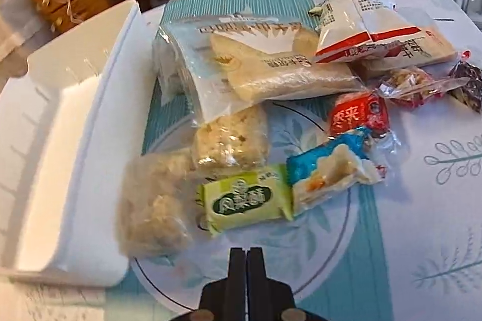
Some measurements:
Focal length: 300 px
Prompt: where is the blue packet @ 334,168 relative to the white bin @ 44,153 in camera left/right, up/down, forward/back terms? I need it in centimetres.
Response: 33.9 to the right; 2.7 down; 16.7 back

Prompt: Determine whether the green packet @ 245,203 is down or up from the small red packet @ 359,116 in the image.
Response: down

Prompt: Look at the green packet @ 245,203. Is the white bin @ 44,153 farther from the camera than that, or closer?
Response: farther

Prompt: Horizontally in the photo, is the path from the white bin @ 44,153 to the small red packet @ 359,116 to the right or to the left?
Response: right

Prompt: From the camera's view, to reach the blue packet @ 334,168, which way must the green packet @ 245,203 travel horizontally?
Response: right

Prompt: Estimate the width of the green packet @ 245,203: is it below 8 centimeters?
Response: yes

